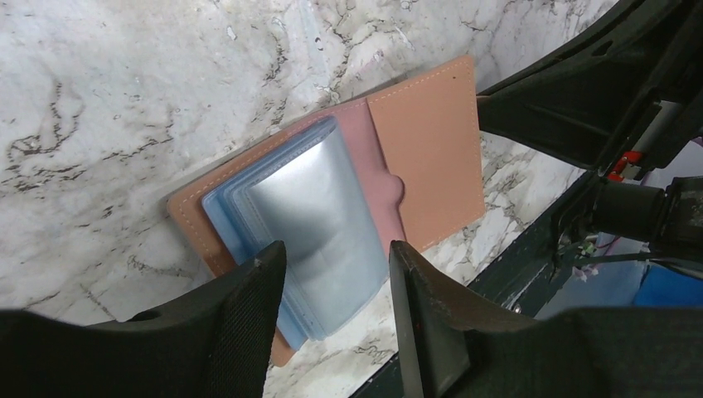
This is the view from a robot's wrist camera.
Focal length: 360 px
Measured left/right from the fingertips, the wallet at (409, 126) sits 3.5cm right.
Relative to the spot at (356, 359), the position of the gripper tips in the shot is higher.
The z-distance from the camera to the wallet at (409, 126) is 17.8cm.
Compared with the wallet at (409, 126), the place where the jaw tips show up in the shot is lower.
